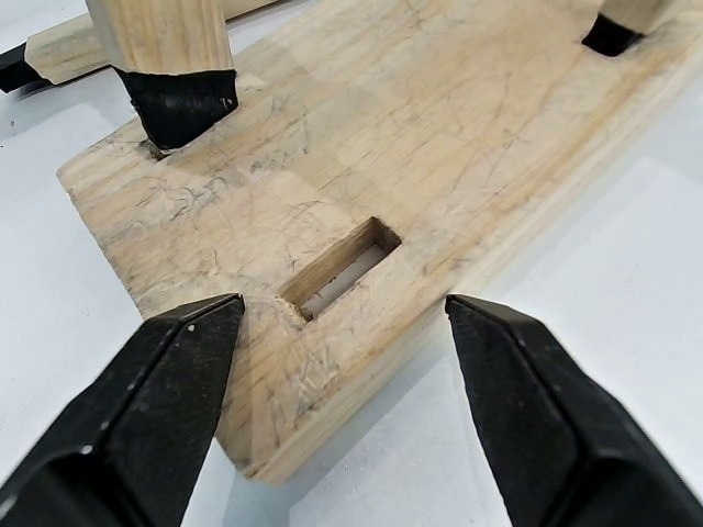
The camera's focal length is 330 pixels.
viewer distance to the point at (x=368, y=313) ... 9.1cm
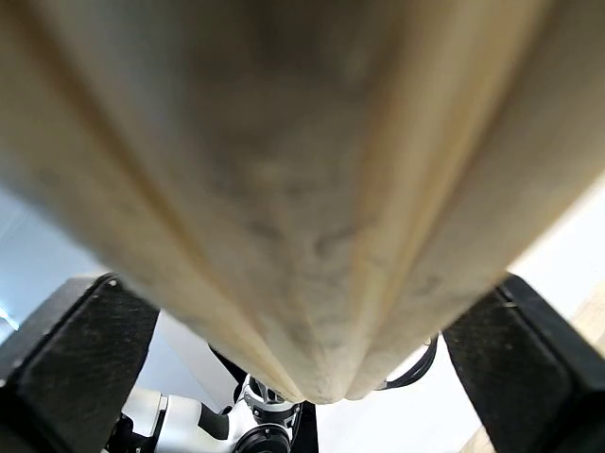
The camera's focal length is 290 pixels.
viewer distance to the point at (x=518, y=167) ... 7.3cm
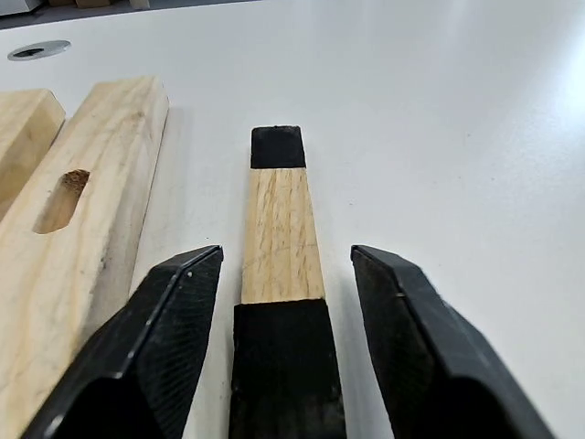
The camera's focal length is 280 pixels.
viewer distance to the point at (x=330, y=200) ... 13.3cm
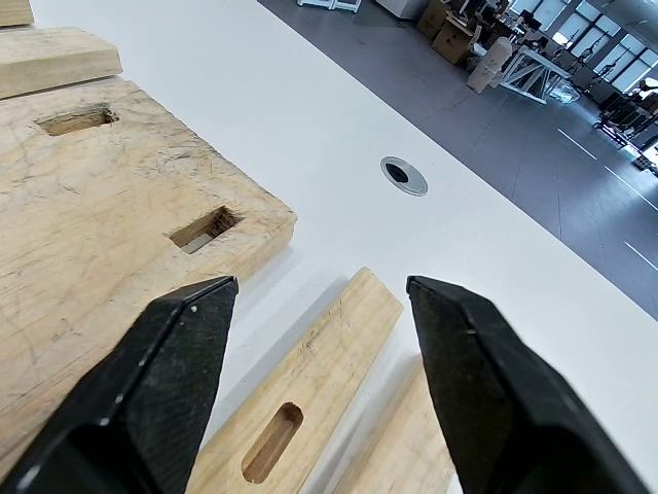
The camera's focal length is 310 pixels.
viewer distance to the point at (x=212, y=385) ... 8.5cm
